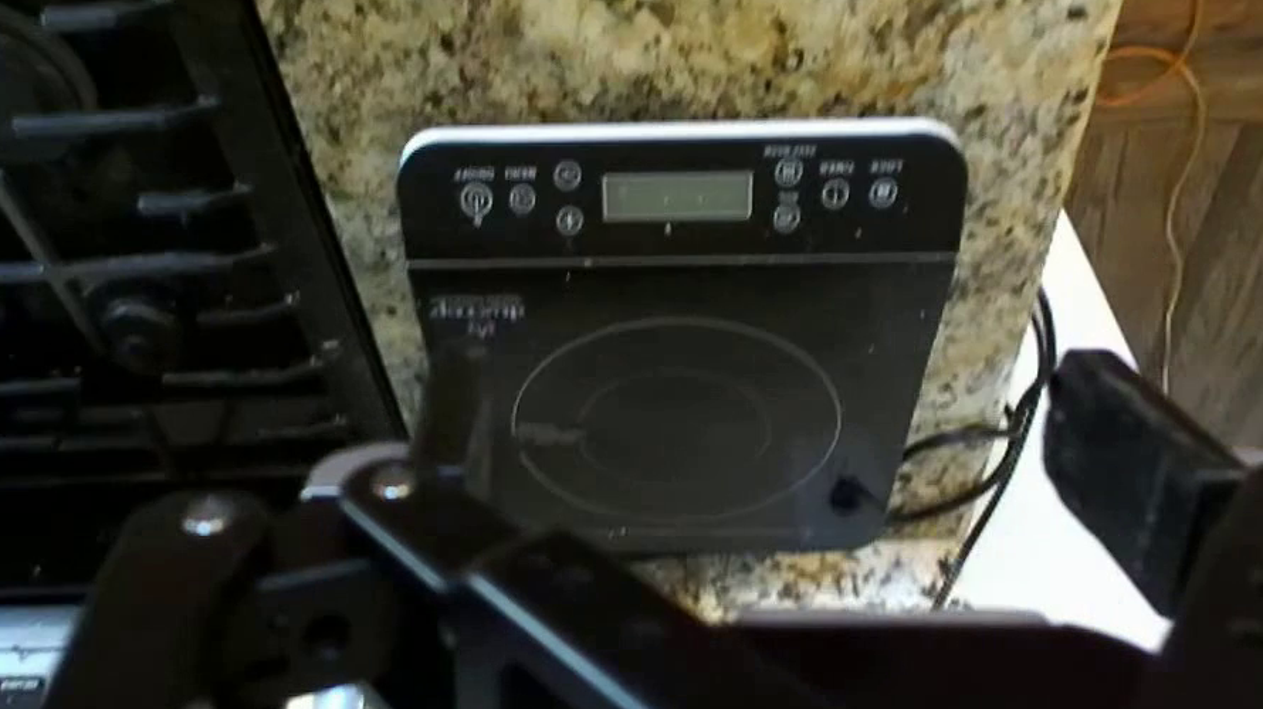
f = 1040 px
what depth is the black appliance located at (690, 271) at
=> 55.3 centimeters
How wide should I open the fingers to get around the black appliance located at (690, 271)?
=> 28.4 centimeters
